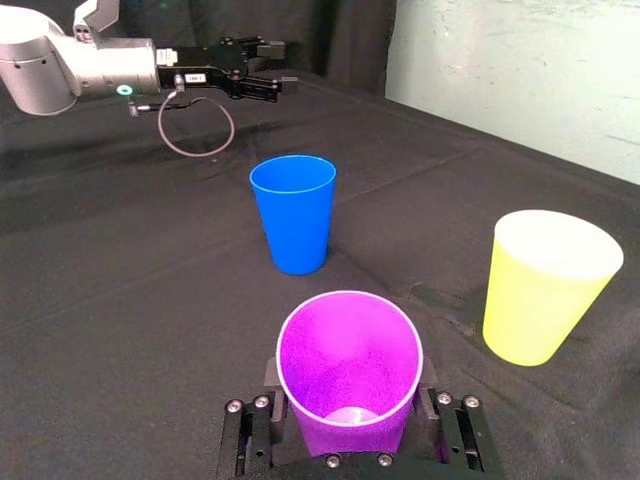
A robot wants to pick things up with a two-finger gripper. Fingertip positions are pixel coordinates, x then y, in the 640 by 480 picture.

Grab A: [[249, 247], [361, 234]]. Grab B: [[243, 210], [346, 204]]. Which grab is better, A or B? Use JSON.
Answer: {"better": "B", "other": "slips"}

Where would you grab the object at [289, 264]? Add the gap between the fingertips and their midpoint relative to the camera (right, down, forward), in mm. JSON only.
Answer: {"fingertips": [[241, 212], [349, 203]], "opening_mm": 84, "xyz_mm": [-22, -30, 308]}

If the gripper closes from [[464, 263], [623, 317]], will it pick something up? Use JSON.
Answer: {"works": true}

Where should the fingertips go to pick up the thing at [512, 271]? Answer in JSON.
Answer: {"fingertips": [[469, 255], [624, 308]]}

